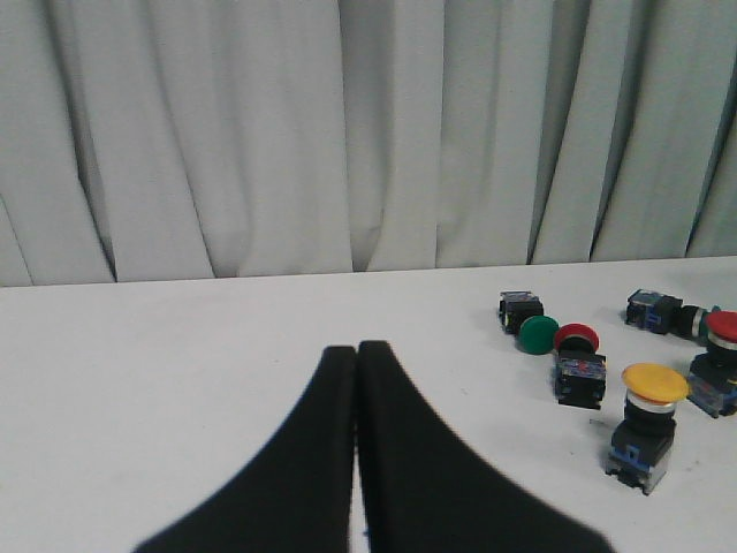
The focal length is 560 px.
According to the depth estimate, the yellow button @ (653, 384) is 15.0 in from the camera.
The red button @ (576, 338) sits 19.9 in from the camera.
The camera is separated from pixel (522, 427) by 18.8 in.
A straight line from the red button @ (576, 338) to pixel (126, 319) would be 18.4 in long.
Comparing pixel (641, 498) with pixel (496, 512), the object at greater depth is pixel (641, 498).
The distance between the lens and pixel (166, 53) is 22.9 in.
